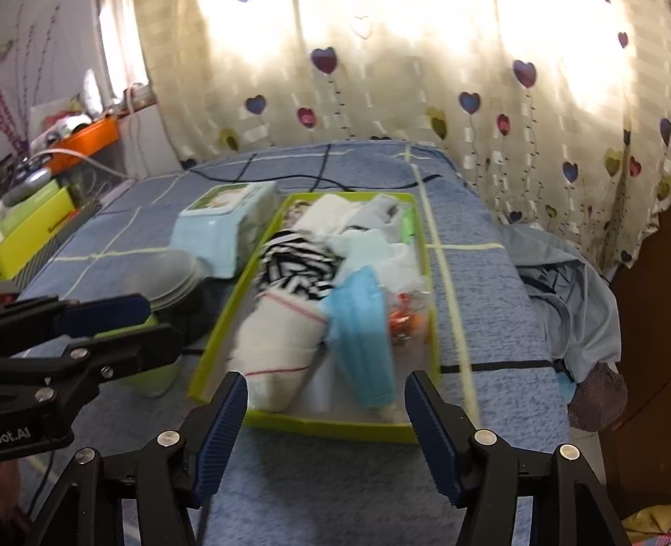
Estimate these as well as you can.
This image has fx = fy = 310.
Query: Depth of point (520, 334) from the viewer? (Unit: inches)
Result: 8.6
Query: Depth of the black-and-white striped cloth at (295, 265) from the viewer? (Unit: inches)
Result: 9.4
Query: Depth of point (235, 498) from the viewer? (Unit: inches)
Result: 5.5
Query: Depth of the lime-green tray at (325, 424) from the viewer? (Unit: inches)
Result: 6.1
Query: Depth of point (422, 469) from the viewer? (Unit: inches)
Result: 5.9
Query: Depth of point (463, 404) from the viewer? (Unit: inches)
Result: 7.1
